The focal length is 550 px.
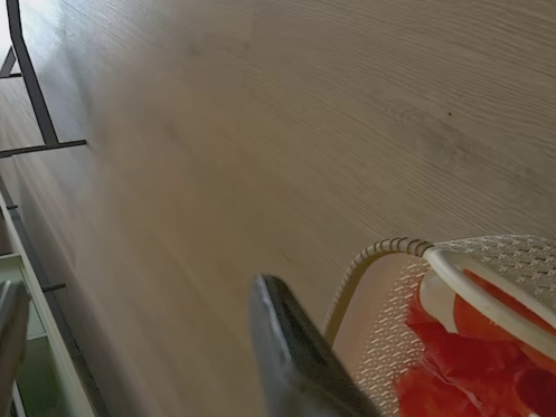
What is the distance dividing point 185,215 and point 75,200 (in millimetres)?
812

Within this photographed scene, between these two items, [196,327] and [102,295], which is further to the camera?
[102,295]

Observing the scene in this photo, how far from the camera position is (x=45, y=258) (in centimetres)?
233.4

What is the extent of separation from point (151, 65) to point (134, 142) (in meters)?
0.206

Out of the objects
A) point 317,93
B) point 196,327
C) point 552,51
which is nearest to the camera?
point 552,51

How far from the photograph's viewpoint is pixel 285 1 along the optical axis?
68.9cm

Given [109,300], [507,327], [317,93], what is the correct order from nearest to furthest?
[507,327] < [317,93] < [109,300]

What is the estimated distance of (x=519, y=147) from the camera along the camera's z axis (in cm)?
49.4

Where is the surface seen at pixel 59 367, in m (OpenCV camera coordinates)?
(-0.655, 0.491, 1.596)

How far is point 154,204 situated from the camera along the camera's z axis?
3.749ft

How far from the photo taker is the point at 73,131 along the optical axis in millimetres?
1565

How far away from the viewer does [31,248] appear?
2.556 metres

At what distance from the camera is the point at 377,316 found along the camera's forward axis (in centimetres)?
45.5

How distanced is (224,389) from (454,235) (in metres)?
0.626

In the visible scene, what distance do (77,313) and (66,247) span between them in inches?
10.18

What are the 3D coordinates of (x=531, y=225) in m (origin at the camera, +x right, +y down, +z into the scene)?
(0.194, 0.013, 0.498)

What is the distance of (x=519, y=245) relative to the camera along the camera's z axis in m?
0.441

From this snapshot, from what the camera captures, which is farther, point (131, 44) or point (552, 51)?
point (131, 44)

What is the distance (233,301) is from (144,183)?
14.94 inches

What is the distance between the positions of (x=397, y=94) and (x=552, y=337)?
30.6 cm

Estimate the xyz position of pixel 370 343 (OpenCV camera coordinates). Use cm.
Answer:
(6.9, 10.6, 46.6)

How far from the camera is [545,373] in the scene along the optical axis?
0.430 meters

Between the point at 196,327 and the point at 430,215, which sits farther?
the point at 196,327
